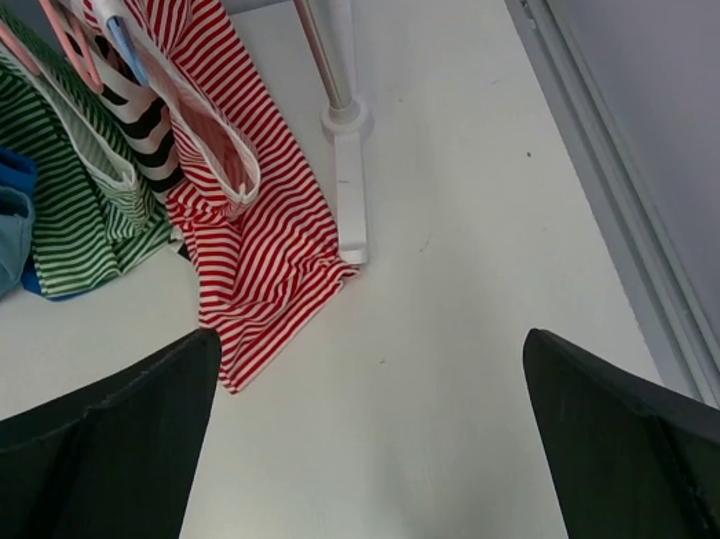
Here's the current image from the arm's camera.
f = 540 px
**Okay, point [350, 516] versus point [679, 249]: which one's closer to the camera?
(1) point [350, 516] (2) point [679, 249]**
(1)

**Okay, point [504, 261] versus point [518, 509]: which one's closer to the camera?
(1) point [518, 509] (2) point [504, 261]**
(1)

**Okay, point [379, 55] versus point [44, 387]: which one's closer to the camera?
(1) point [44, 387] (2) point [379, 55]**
(1)

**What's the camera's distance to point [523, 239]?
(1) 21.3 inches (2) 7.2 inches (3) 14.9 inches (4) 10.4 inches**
(1)

